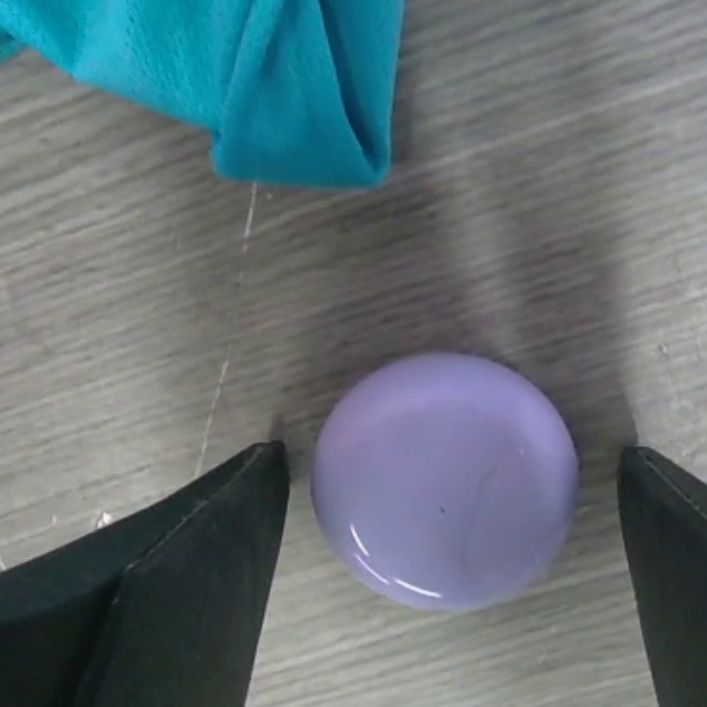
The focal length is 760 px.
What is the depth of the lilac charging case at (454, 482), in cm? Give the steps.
True size: about 4.7 cm
Endpoints: (312, 472), (576, 491)
Apparent size = sqrt((576 - 312)^2 + (491 - 472)^2) = 265 px
Depth = focal length * true size / apparent size = 760 * 4.7 / 265 = 13.5 cm
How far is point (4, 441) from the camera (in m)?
0.15
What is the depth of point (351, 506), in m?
0.13
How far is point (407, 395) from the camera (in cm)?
12.8
